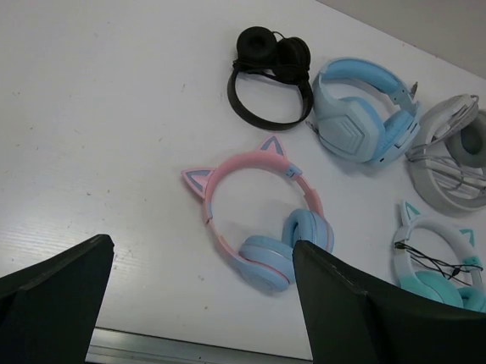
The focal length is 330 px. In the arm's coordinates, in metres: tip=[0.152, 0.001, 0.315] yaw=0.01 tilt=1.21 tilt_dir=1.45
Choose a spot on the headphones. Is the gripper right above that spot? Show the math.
Headphones: pixel (265, 261)
Going straight down, the gripper lands at: (135, 286)
Gap right in the image: about 0.154 m
Gap up in the image: about 0.031 m
Image right, in the arm's axes = (cos(yaw), sin(yaw)) = (cos(0.01), sin(0.01)) = (1.000, 0.010)
Image up, in the arm's axes = (-sin(yaw), cos(yaw)) = (-0.010, 1.000)
Move = gap right * image right + gap up * image up = 0.154 * (1.000, 0.010) + 0.031 * (-0.010, 1.000) = (0.154, 0.033) m
New position = tip + move = (0.152, 0.001) + (0.154, 0.033) = (0.306, 0.034) m
Length of the move = sqrt(0.154^2 + 0.033^2) = 0.157 m
Lined up (within 0.02 m)? 0.157 >= 0.02, so no
